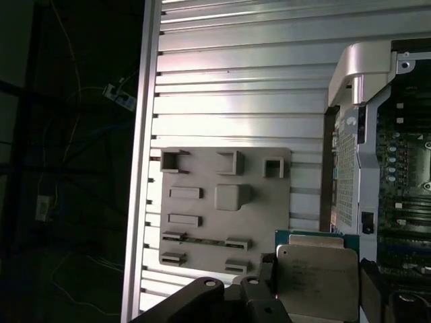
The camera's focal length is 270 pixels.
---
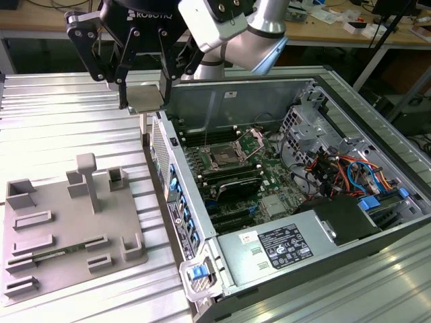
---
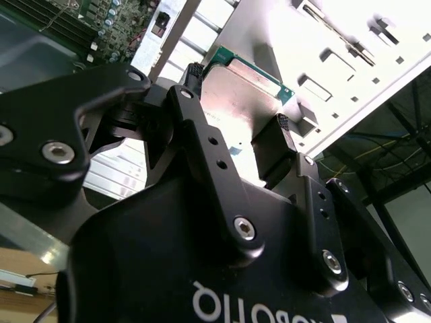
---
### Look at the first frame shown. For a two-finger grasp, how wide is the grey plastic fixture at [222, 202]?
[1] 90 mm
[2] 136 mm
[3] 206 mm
[3]

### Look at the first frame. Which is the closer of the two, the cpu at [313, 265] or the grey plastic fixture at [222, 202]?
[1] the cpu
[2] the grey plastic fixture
[1]

